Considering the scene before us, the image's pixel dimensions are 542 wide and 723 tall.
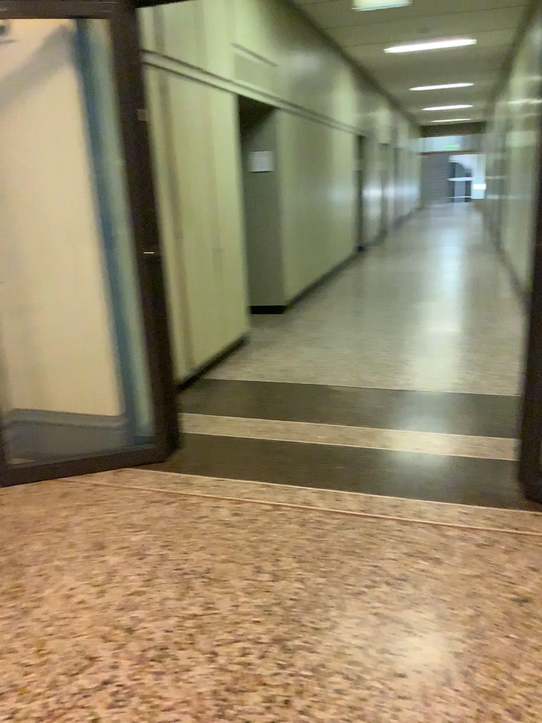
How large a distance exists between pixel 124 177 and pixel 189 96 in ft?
5.81

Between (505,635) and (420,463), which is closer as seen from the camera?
(505,635)

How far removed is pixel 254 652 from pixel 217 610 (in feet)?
0.81

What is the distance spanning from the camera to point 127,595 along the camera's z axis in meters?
2.22

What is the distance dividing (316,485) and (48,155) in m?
2.14

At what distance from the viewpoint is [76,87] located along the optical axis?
9.67 ft

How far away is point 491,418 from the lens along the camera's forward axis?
363 centimetres

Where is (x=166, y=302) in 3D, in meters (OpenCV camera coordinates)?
(-0.76, -0.38, 4.39)

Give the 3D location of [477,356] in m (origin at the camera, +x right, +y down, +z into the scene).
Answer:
(1.62, 0.02, 4.70)

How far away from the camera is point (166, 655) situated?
1.93m

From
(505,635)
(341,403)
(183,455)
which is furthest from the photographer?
(341,403)

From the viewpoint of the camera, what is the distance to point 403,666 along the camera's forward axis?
185cm

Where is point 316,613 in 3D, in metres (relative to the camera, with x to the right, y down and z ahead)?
(0.16, 0.90, 2.09)

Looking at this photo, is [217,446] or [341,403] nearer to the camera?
[217,446]

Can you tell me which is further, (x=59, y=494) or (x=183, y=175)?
(x=183, y=175)

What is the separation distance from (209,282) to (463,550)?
3184 millimetres

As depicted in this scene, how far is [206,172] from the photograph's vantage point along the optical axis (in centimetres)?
478

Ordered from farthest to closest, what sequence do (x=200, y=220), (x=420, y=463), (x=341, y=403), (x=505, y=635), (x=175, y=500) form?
1. (x=200, y=220)
2. (x=341, y=403)
3. (x=420, y=463)
4. (x=175, y=500)
5. (x=505, y=635)

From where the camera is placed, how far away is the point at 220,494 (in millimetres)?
2934

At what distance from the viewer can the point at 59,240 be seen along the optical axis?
3.17 meters

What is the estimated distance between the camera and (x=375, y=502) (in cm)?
277

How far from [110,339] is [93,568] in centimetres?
131

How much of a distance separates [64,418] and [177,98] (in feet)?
7.88
